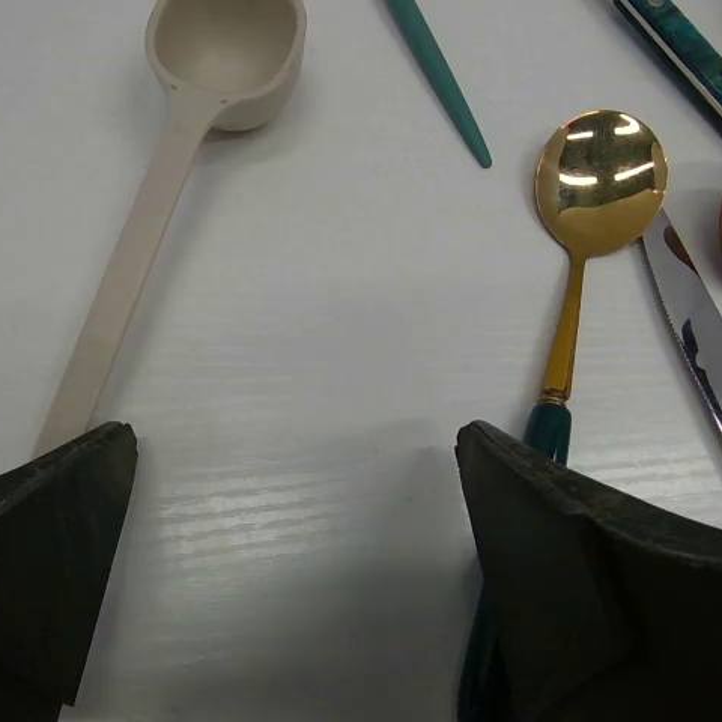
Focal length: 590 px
1. Pushing the teal handle at pixel <548, 427> over toward the teal-patterned handle at pixel <658, 21>: left or right, camera view?
Right
2. With a left-right mirroring error, which side of the gripper would the teal-patterned handle at pixel <658, 21> show up on in the camera image, right or left?
Left
3. If I flick the teal handle at pixel <548, 427> sideways toward whichever left-or-right border of the image is farthest, does it go left or right?
Left
